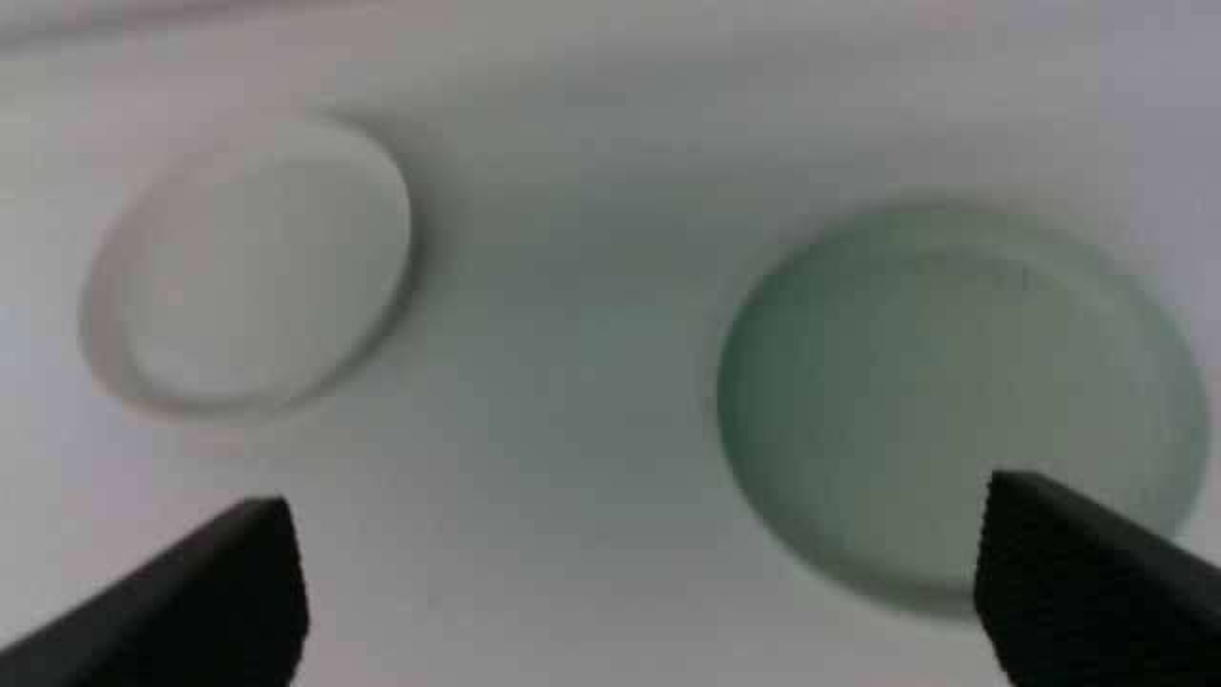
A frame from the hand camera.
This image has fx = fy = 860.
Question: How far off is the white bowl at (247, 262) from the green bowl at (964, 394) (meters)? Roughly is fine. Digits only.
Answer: 0.37

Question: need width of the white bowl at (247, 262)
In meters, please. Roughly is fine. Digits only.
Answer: 0.19

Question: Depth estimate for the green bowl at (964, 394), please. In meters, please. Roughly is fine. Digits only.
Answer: 0.37

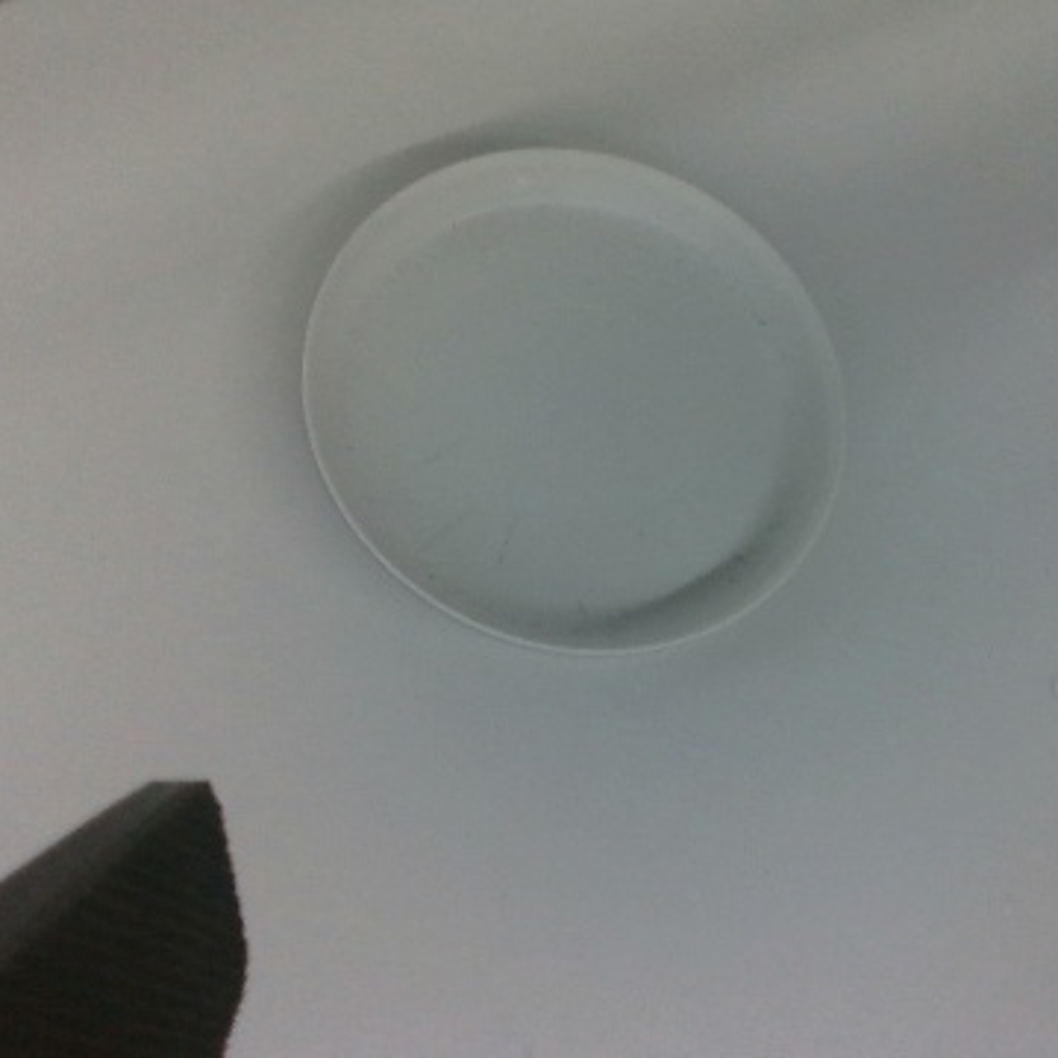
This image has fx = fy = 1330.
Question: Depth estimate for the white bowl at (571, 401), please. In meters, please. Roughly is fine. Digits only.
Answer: 0.47

